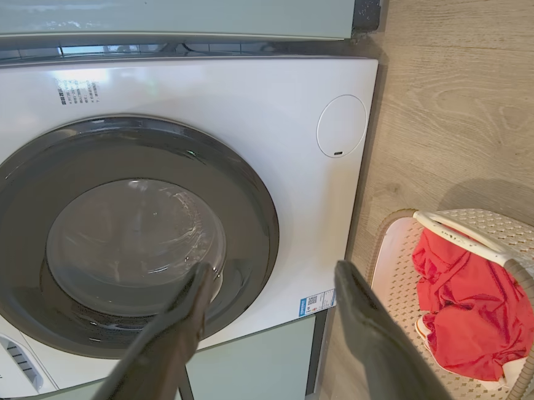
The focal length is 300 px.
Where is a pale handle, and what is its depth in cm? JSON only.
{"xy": [494, 250], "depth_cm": 28.9}
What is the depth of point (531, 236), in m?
0.34
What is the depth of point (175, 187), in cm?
52.1
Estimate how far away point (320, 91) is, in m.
0.53
